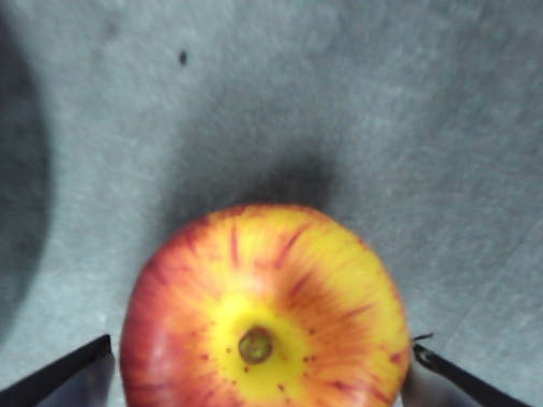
What's the distance between the gripper's fingertips and the apple at x=267, y=347? around 30 mm
